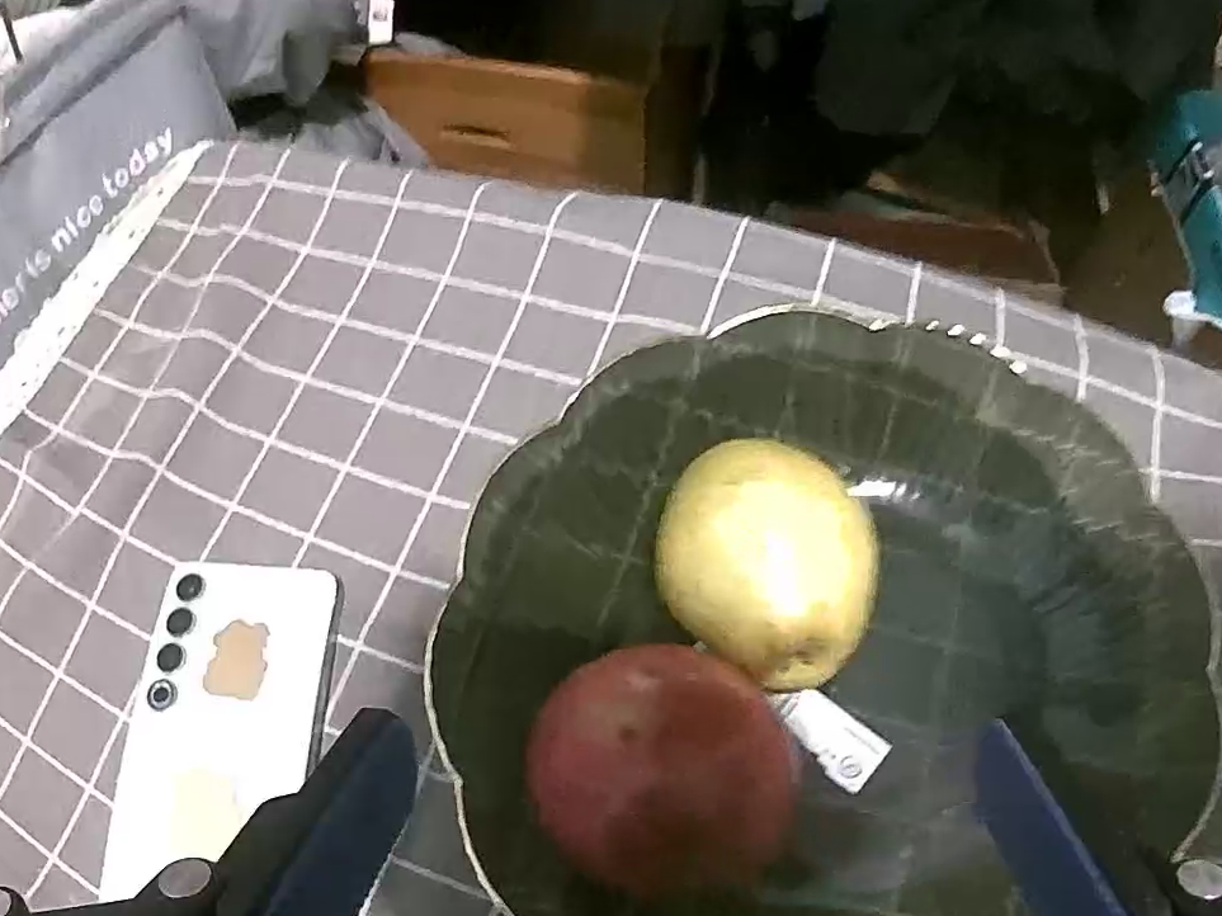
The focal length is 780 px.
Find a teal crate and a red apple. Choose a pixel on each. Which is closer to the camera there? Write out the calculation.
Teal crate: at (1201, 118), depth ≈ 49.0 cm
Red apple: at (657, 754), depth ≈ 18.1 cm
Comparison: 18.1 < 49.0
Answer: red apple
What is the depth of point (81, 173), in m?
0.299
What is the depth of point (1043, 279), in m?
0.653
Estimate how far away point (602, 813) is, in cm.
17.7
